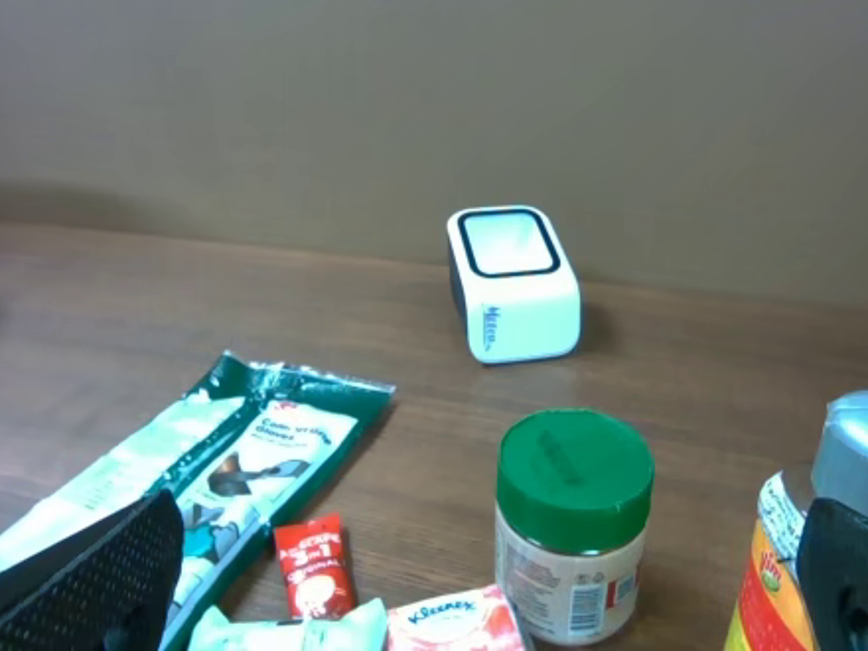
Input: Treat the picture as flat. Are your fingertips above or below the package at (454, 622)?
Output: Above.
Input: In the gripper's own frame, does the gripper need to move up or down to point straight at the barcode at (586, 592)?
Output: Down.
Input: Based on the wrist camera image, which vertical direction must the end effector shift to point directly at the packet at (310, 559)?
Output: Down.
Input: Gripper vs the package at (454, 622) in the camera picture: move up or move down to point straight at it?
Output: Down.
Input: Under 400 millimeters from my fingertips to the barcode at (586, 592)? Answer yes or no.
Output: Yes.
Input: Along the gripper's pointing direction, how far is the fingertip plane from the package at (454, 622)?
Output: 108 millimeters.
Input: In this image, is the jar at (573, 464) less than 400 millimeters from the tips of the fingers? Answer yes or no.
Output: Yes.
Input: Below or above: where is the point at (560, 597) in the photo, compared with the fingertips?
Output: Below.
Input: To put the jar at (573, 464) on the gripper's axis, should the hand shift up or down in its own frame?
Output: Down.
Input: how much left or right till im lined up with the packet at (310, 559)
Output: Left: 88 millimeters.
